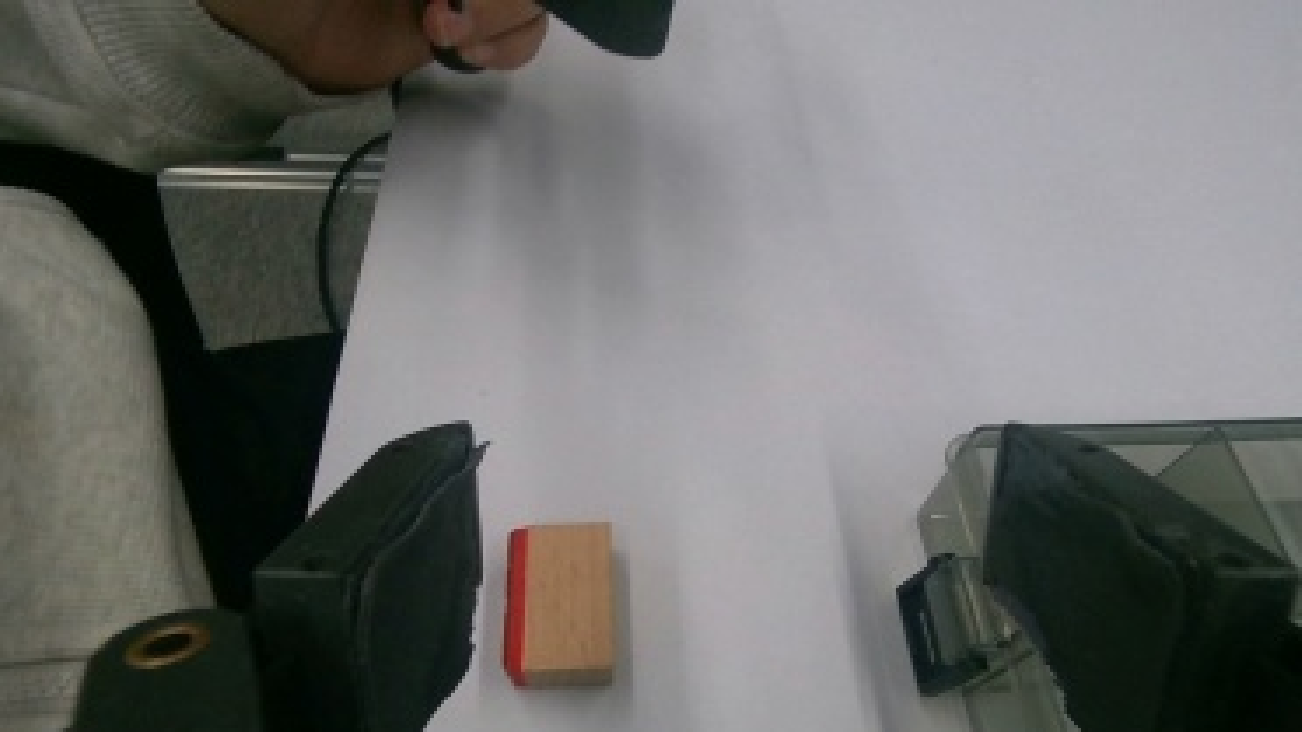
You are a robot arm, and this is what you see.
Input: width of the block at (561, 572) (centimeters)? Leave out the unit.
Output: 2.3
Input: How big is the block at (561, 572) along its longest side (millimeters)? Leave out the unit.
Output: 36
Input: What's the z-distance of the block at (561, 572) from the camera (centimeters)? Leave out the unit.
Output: 17.7
